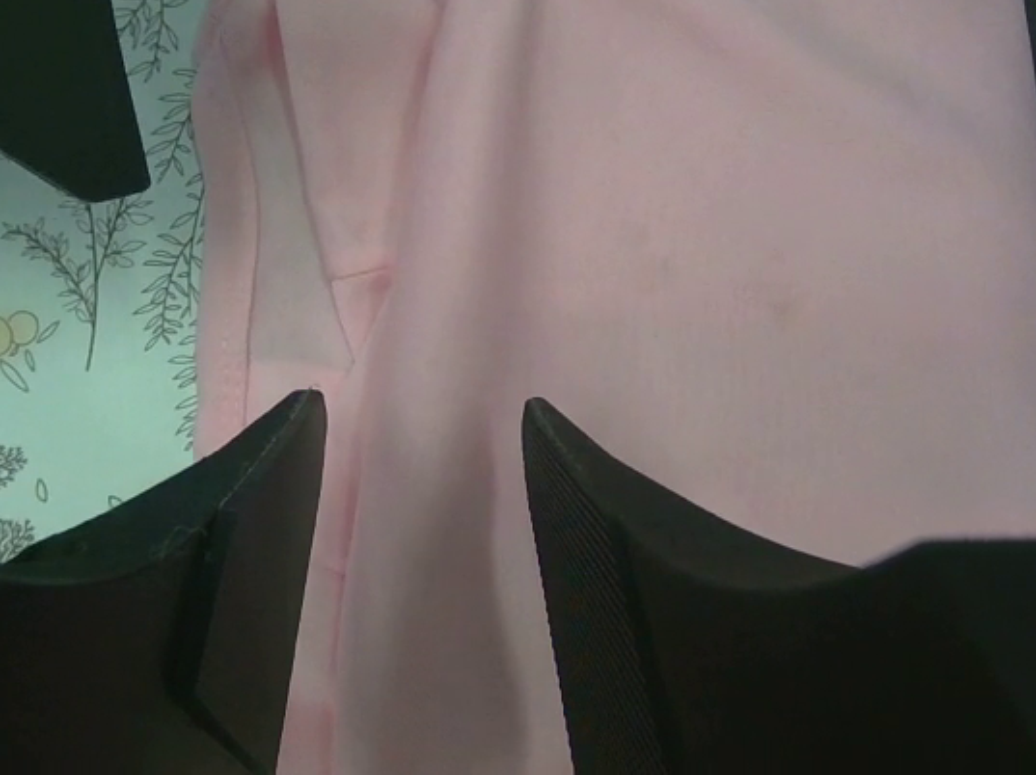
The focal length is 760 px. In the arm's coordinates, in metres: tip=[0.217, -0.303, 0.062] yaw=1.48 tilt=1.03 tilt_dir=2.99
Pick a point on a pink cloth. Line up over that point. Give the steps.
Pink cloth: at (712, 201)
Going straight down, the gripper lands at: (410, 413)
Offset right in the picture ≈ 0.075 m
Offset up in the picture ≈ 0.052 m
Picture right, in the arm's axes = (cos(yaw), sin(yaw)) = (cos(1.48), sin(1.48)) = (0.091, 0.996)
Picture up, in the arm's axes = (-sin(yaw), cos(yaw)) = (-0.996, 0.091)
Move = offset right × picture right + offset up × picture up = 0.075 × (0.091, 0.996) + 0.052 × (-0.996, 0.091) = (-0.045, 0.079) m
New position = tip + move = (0.217, -0.303) + (-0.045, 0.079) = (0.172, -0.224) m
Length of the move = √((-0.045)² + 0.079²) = 0.091 m
Lined up already (within 0.02 m)? 0.091 ≥ 0.02, so no
